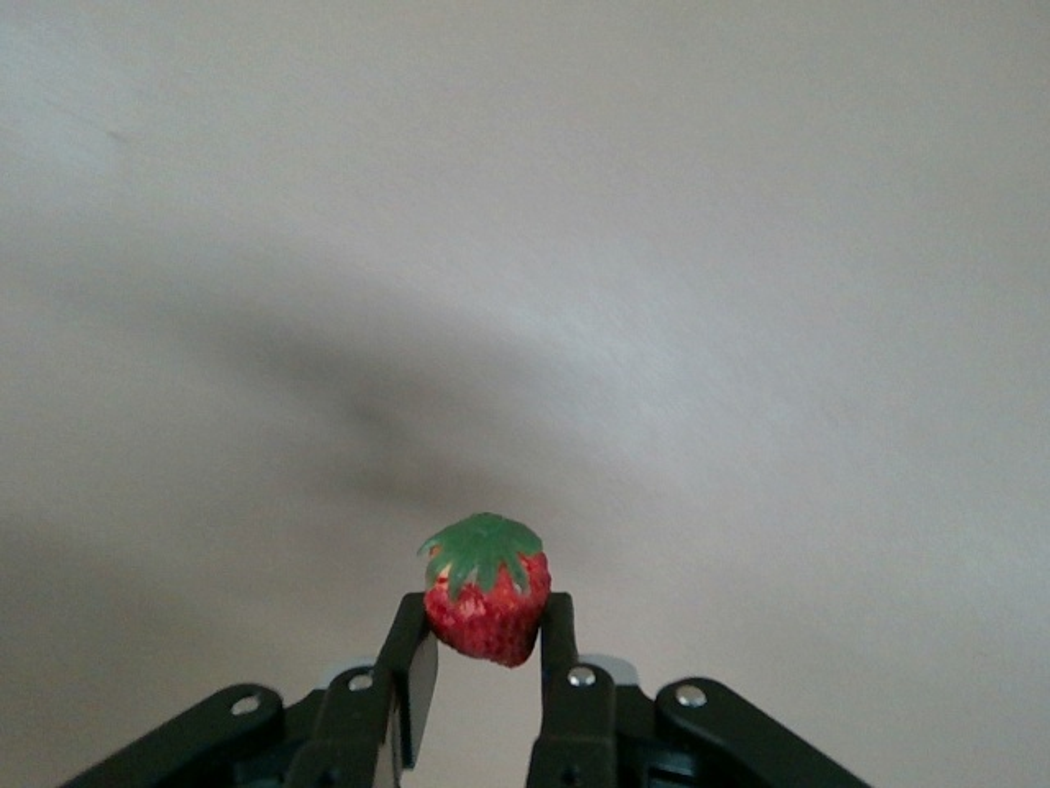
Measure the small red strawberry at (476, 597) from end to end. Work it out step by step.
Real size ≈ 3.1 cm
Endpoints: (461, 651), (500, 518)
Size in pixels = sqrt((500 - 461)^2 + (651 - 518)^2) = 139 px
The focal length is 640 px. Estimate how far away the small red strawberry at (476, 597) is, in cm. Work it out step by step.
Depth = focal length * real size / size in pixels = 640 * 3.1 / 139 = 14.3 cm
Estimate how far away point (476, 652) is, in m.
0.141
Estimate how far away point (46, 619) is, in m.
0.296
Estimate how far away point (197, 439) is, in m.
0.293
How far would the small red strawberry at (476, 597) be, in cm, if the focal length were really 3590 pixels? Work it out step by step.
Depth = focal length * real size / size in pixels = 3590 * 3.1 / 139 = 80.1 cm
